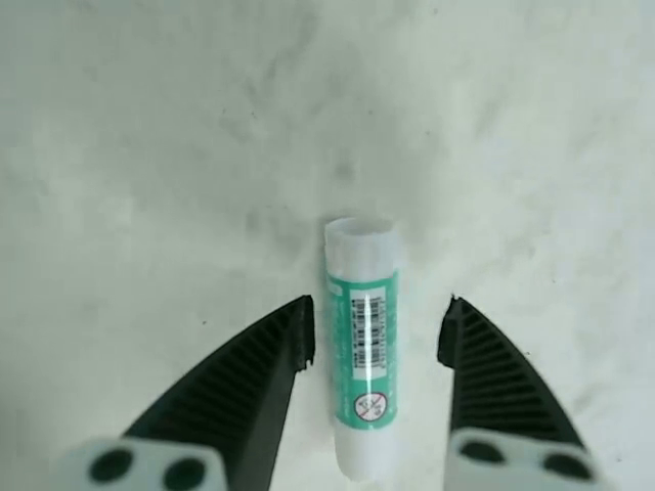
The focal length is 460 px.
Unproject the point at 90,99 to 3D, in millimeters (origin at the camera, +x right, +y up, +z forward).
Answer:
(-72, 43, 135)

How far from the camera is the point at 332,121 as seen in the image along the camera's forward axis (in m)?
0.14

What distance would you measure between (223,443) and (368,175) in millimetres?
93

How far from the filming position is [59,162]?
13.5 cm

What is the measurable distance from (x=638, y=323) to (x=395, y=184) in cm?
11.0

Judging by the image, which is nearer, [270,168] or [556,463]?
[556,463]

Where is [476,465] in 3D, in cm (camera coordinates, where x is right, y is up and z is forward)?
(2.2, -3.5, 7.3)

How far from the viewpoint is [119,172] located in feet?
0.47

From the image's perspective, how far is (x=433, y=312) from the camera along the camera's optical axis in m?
0.17

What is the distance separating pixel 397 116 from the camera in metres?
0.14

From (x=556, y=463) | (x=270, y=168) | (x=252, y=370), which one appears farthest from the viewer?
(x=270, y=168)

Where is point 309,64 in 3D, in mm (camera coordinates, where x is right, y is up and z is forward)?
(-8, 54, 138)

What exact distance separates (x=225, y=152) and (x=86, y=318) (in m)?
0.07

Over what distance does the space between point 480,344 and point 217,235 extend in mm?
86

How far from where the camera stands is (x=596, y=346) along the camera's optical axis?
0.18 metres

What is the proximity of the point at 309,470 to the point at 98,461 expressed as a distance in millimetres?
131

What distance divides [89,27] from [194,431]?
11.0 centimetres

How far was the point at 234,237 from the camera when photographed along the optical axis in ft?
0.49

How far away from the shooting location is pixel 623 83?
0.492 feet

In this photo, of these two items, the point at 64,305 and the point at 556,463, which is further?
the point at 64,305

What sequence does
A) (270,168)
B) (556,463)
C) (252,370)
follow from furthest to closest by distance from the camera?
(270,168), (252,370), (556,463)

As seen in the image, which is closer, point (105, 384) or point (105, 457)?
point (105, 457)

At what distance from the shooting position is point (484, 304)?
0.17m
